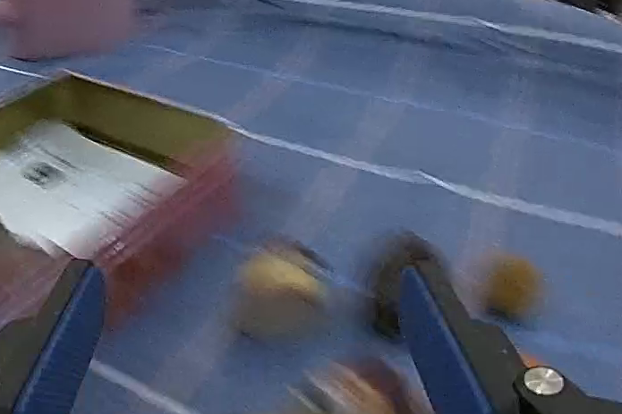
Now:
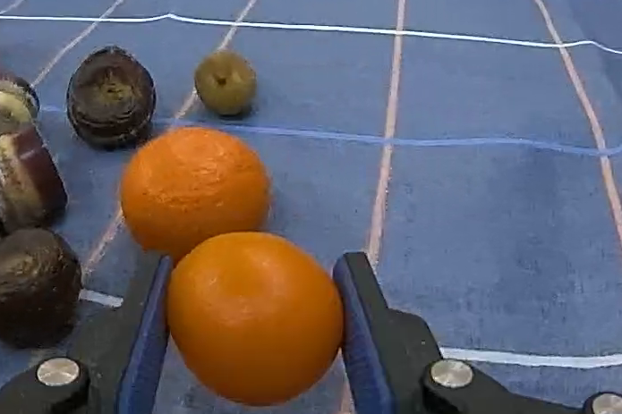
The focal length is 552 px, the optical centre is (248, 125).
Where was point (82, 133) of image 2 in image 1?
[381, 325]
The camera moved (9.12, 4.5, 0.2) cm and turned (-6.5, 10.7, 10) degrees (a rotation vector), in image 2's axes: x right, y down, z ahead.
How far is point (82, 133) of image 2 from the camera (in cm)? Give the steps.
Same point in image 1: (381, 325)
Lens distortion: too large to triangulate
Depth by eye: about 21.9 cm
